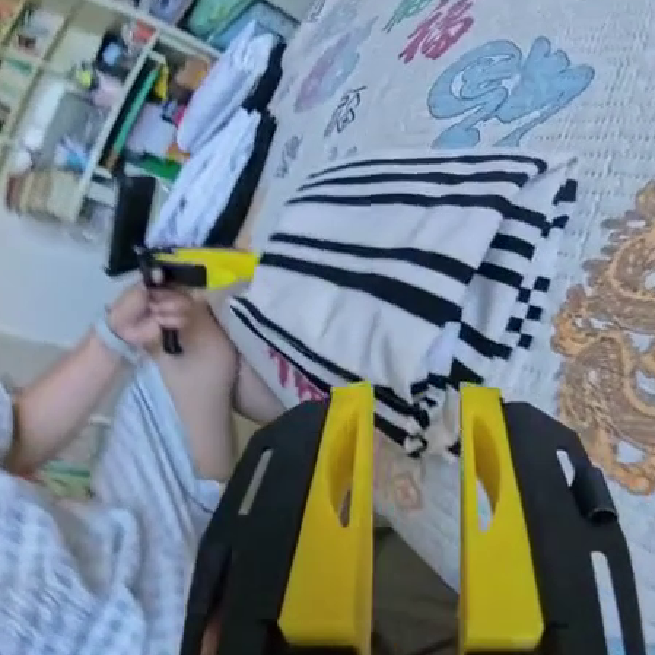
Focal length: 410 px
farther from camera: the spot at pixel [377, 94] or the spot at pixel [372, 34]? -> The spot at pixel [372, 34]
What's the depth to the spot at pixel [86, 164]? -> 255.8 centimeters
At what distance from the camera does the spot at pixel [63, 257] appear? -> 265.0 centimeters
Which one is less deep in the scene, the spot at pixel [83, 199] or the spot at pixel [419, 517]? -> The spot at pixel [419, 517]
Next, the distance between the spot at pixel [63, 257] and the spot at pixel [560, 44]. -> 314.0 centimeters
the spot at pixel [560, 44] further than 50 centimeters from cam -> No
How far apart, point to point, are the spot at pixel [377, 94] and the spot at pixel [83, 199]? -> 277.9 centimeters
